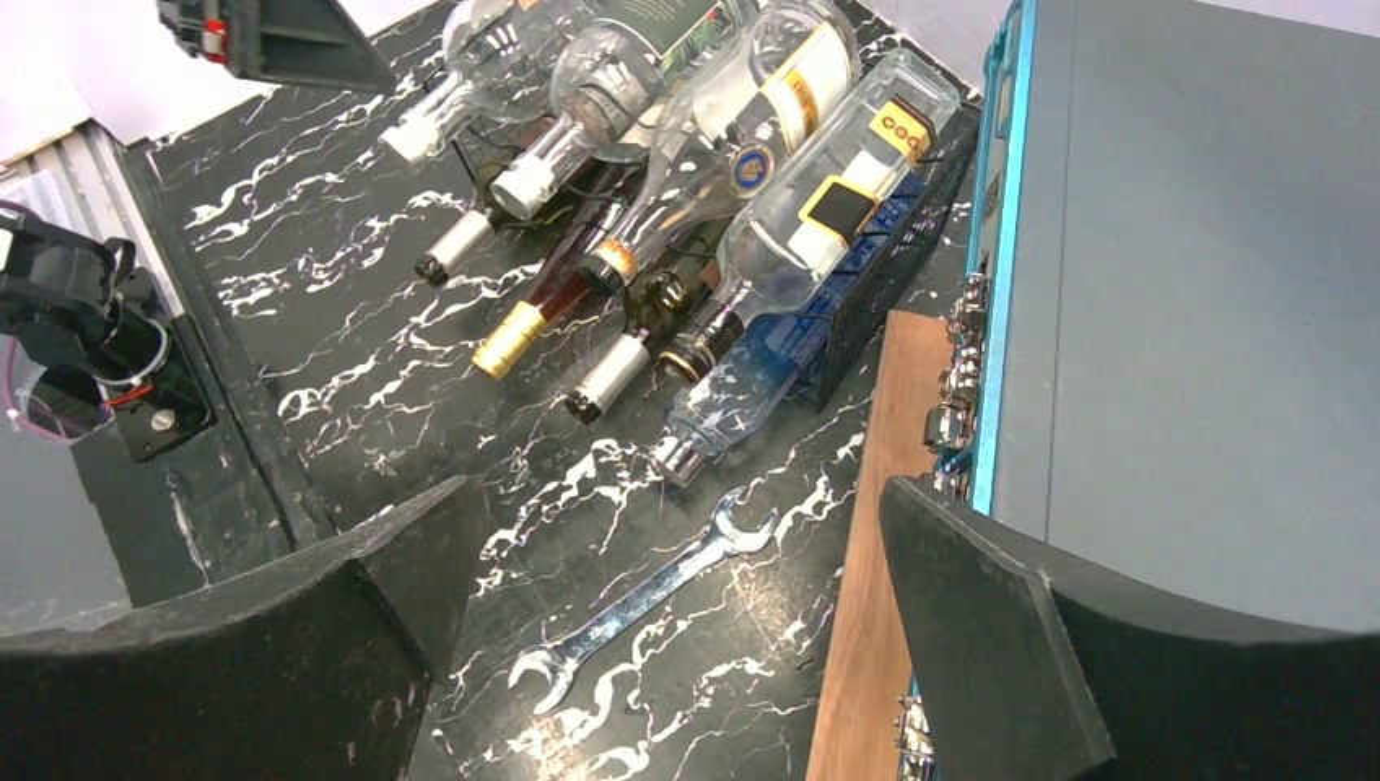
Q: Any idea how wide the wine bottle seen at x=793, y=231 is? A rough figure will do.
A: About 65 mm.
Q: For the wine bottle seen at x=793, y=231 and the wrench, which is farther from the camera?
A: The wrench.
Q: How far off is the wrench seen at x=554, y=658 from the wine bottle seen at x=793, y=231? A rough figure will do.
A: About 334 mm.
